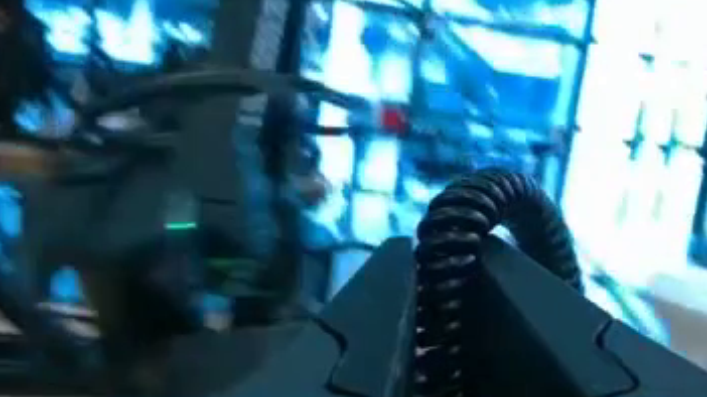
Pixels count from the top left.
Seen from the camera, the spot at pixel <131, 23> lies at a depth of 346.5 centimetres.
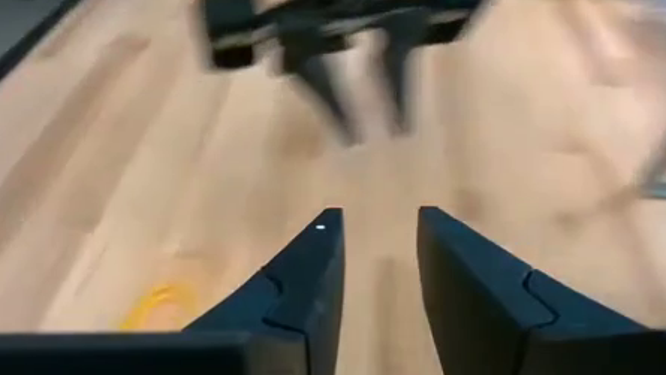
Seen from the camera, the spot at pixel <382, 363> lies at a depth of 27.0 centimetres.
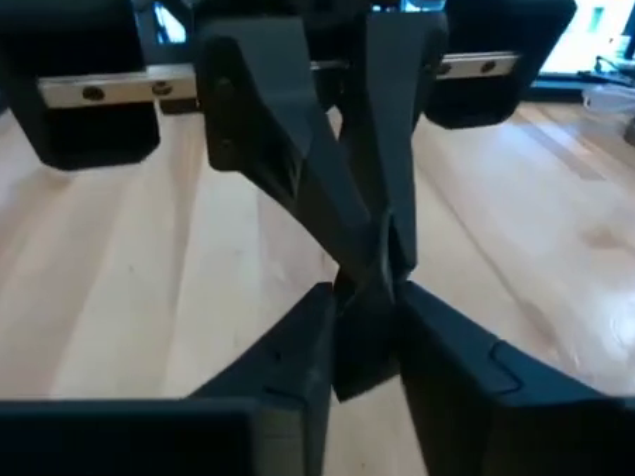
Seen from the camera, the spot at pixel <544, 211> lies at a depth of 35.1 centimetres.
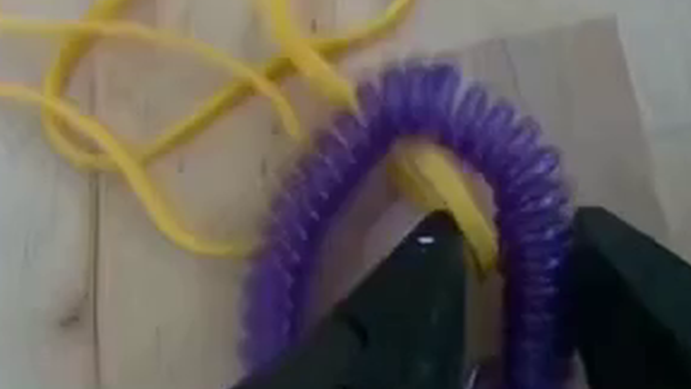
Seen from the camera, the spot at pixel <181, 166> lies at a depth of 14.2 centimetres.
